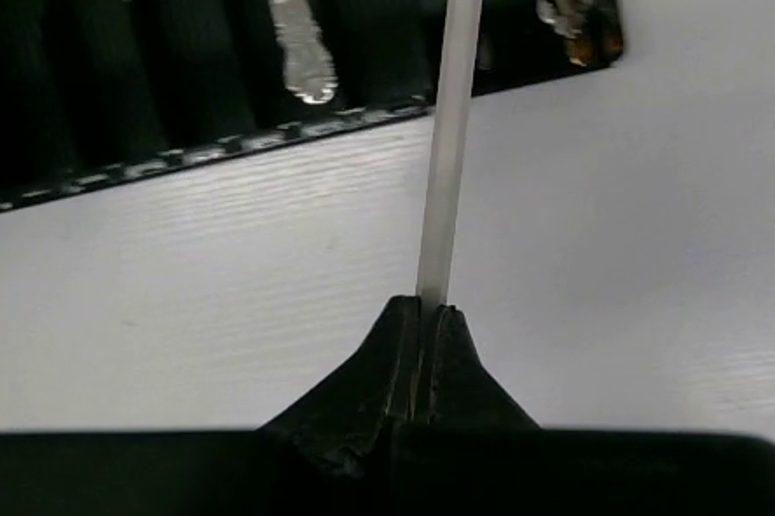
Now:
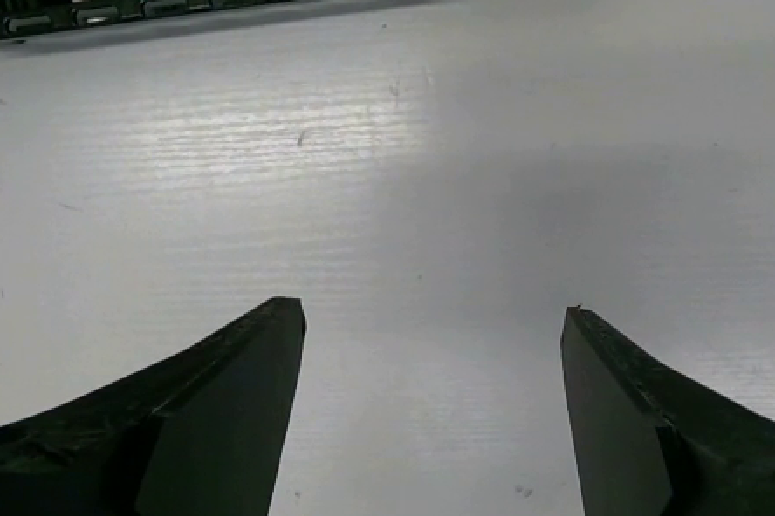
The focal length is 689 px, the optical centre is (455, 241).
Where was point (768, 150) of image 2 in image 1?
[765, 216]
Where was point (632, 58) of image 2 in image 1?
[630, 145]
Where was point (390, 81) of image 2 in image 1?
[409, 187]
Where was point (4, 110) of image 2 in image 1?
[68, 244]
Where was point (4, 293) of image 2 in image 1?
[81, 404]
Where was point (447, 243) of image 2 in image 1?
[475, 327]
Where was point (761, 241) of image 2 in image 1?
[766, 299]
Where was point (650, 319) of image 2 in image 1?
[668, 379]
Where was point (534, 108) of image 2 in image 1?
[544, 199]
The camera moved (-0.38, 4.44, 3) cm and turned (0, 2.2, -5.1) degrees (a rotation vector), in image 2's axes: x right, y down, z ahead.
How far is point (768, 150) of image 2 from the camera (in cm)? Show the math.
In image 1: (765, 216)
Lens distortion: small
Corrected for the turn = (765, 216) rotated by (0, -2.2, 5.1) degrees = (735, 242)
Disparity in y = 242 - 150 = 92 px
Pixels from centre = 242 - 241 = 1 px
Depth = (focal length * move down - pixels from centre * move ahead) / disparity = (689 * 4.44 - 1 * 3) / 92 = (3059.16 - 3) / 92 = 3056.16 / 92 = 33.2 cm
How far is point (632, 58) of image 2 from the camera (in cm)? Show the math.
In image 1: (630, 145)
Lens distortion: small
Corrected for the turn = (630, 145) rotated by (0, -2.2, 5.1) degrees = (610, 160)
Disparity in y = 160 - 58 = 102 px
Pixels from centre = 160 - 241 = -81 px
Depth = (focal length * move down - pixels from centre * move ahead) / disparity = (689 * 4.44 - (-81) * 3) / 102 = (3059.16 - (-243)) / 102 = 3302.16 / 102 = 32.4 cm
